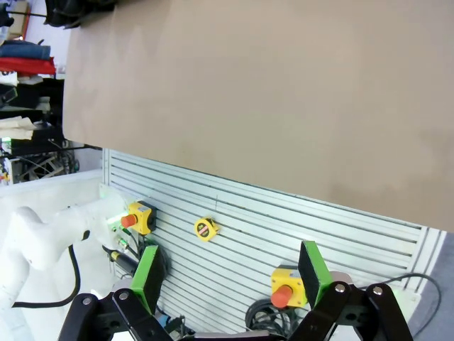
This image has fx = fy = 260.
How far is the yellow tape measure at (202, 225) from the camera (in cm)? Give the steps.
Real size ≈ 5.9 cm
Edges: (197, 220), (213, 236)
Size in the image = √((213 − 197)² + (236 − 220)²) = 23 px
Depth = focal length × real size ÷ size in the image = 260 × 5.9 ÷ 23 = 66.7 cm
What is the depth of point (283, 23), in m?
0.350
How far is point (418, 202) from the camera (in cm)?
29.0
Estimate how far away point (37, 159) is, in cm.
265.1
